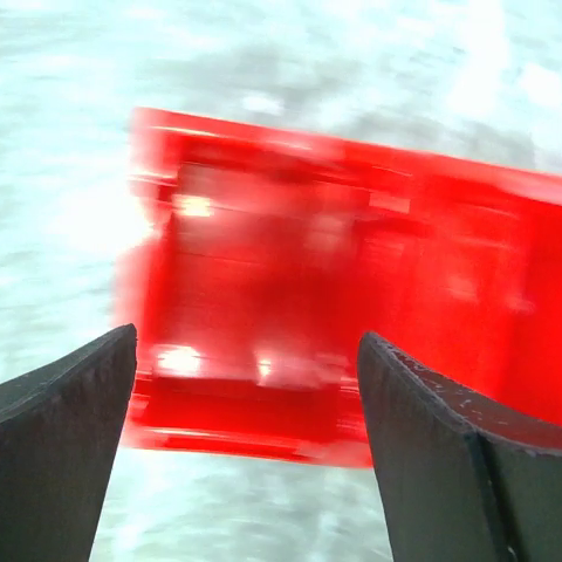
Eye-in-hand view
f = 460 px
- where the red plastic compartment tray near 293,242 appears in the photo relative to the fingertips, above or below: above
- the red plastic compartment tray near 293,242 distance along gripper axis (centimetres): 12
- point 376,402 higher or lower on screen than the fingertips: lower
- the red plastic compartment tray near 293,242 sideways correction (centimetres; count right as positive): 2
